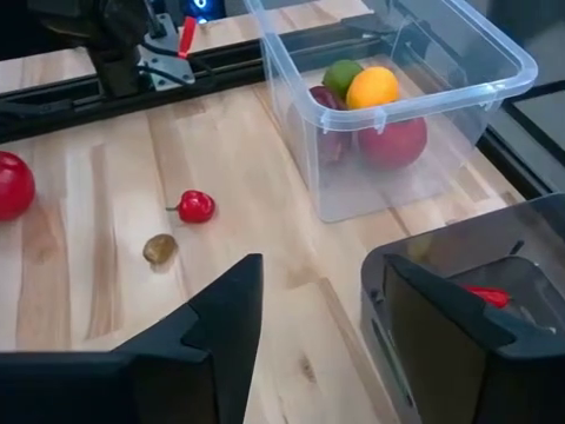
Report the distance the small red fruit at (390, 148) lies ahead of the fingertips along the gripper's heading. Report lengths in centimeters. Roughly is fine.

roughly 21 centimeters

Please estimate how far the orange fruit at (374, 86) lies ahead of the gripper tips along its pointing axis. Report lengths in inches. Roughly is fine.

roughly 14 inches

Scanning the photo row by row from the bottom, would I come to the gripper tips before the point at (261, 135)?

yes

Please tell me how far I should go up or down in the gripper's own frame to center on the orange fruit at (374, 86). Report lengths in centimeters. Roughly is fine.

up 3 centimeters

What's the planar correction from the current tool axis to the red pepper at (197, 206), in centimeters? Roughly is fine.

left 11 centimeters / down 7 centimeters

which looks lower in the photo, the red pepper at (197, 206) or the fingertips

the fingertips

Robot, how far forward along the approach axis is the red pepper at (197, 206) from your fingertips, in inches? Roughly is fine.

roughly 10 inches

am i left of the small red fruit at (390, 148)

yes

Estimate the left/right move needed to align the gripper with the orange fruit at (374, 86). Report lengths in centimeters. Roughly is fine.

right 8 centimeters

